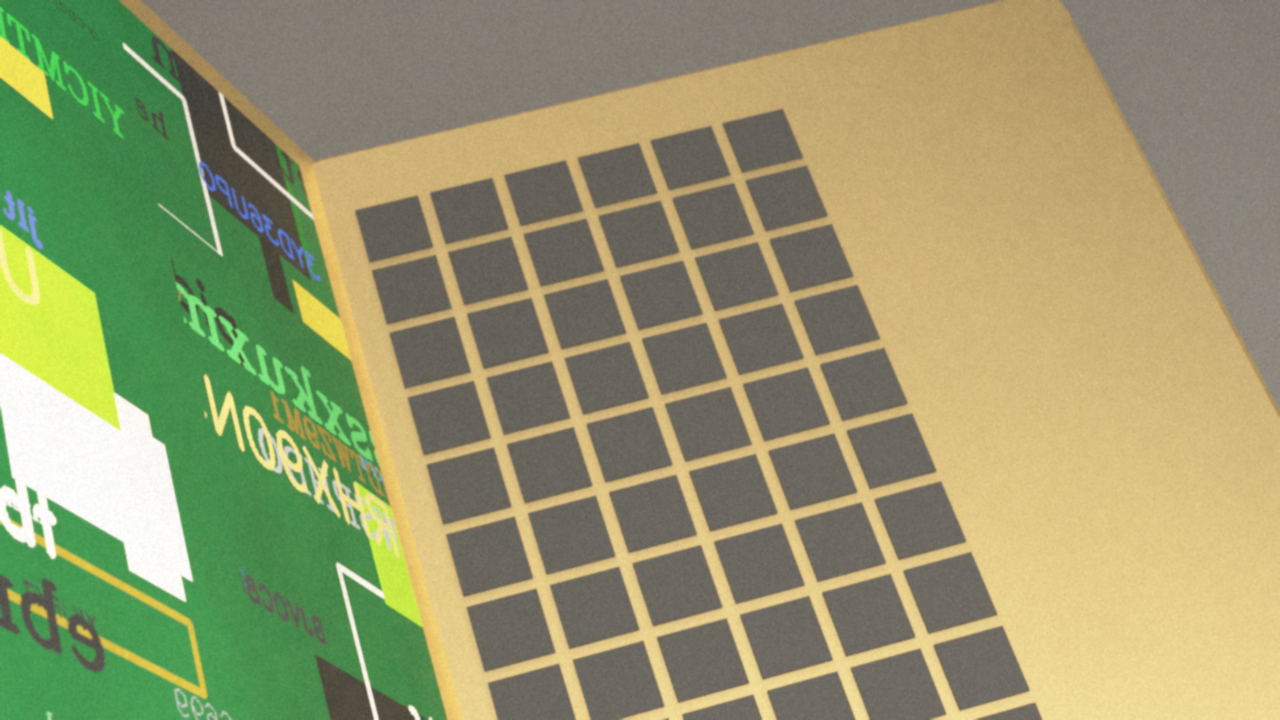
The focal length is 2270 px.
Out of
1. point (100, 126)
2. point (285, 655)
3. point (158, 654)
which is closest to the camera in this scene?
point (158, 654)

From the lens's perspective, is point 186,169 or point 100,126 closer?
point 100,126

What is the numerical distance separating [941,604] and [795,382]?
0.065m

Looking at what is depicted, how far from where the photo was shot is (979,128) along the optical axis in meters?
0.571

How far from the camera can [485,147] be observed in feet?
1.869

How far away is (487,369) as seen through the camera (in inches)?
20.99

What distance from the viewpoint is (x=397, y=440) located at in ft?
1.715

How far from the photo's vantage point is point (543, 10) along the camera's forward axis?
611mm

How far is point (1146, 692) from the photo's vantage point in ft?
1.593

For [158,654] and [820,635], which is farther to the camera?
[820,635]

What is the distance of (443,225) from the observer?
0.555 metres

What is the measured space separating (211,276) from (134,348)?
54 mm

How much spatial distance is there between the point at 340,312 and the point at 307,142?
2.78 inches

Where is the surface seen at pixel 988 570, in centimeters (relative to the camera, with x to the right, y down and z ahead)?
(7.7, 4.7, 50.2)

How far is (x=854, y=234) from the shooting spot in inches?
21.79

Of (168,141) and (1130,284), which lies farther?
(1130,284)

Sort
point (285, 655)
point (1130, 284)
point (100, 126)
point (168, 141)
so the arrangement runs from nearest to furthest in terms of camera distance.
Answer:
point (285, 655)
point (100, 126)
point (168, 141)
point (1130, 284)

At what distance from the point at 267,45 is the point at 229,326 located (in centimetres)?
16.1

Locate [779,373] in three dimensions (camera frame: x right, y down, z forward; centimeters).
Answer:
(3.3, 0.3, 53.1)

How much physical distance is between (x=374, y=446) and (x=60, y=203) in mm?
116

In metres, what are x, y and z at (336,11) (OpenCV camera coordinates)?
(-0.082, -0.094, 0.612)

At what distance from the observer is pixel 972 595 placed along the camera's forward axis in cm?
49.8

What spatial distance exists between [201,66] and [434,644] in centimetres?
14.6
